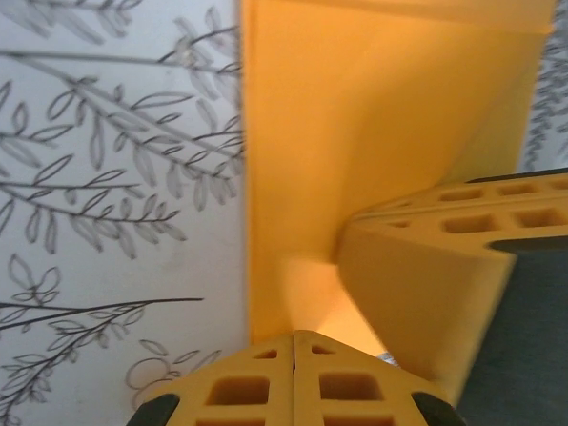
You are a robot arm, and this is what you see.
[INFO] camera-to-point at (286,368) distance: 7.2 centimeters
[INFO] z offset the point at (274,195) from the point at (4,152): 2.5 centimeters
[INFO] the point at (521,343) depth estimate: 6.1 centimeters
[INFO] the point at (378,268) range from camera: 8.0 centimeters
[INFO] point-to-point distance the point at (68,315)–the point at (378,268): 6.2 centimeters
